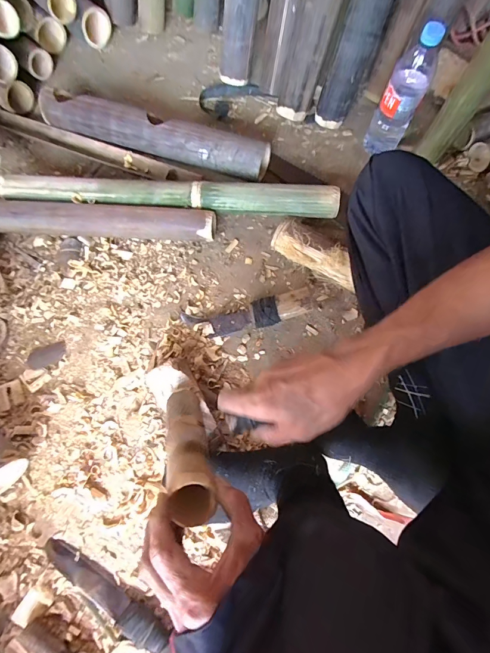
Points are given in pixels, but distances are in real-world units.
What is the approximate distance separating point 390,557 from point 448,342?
0.613 ft

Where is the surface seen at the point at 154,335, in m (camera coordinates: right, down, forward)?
(-0.167, 0.017, 0.612)

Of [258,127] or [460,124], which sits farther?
[258,127]

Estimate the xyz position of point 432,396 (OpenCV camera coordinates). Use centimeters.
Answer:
(23.7, 8.9, 42.0)

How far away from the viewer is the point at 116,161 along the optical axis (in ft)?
2.349

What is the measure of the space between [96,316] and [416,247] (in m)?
0.540

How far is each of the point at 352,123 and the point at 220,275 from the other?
0.480 meters

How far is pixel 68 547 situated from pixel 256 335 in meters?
0.449

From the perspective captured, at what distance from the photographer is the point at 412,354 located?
304mm

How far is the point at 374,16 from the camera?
1.849ft

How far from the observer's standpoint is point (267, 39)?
69.9cm

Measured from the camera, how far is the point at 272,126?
2.442 feet

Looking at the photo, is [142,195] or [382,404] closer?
[382,404]

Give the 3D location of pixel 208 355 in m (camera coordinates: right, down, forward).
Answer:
(-0.066, 0.052, 0.595)

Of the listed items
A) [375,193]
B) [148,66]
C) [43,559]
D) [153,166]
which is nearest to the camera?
[375,193]

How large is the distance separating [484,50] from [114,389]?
0.858m

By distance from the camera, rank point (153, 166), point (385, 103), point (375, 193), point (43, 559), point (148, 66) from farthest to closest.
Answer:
point (148, 66)
point (153, 166)
point (385, 103)
point (43, 559)
point (375, 193)

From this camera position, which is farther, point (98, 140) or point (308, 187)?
point (98, 140)

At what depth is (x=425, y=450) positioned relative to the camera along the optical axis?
42.2cm

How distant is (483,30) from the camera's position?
76.0 cm

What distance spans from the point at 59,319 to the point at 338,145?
2.223ft

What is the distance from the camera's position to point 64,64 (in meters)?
0.804

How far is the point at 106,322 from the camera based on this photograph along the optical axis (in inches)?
24.24
